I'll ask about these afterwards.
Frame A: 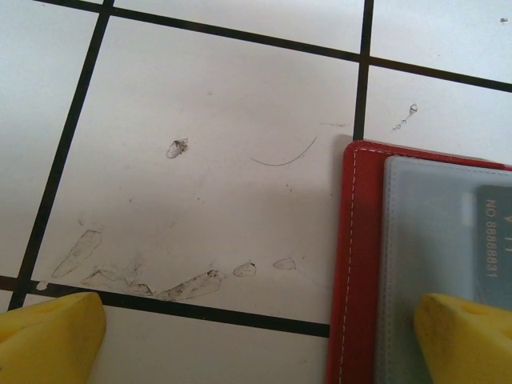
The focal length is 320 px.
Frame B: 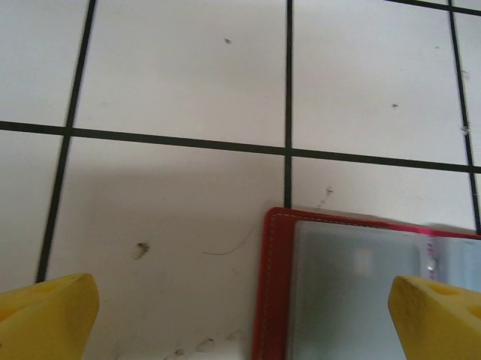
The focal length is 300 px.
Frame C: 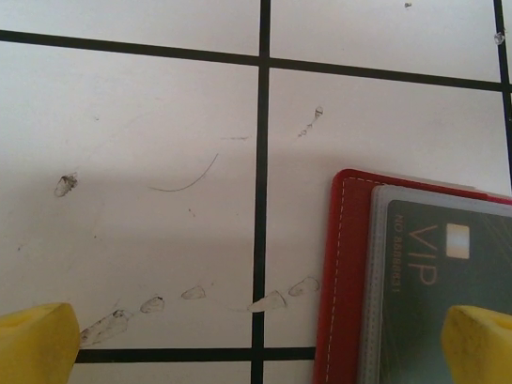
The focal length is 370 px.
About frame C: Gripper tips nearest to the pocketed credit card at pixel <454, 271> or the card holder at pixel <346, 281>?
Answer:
the card holder
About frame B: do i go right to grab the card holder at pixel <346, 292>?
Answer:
yep
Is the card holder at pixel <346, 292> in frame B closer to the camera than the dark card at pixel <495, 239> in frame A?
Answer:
nope
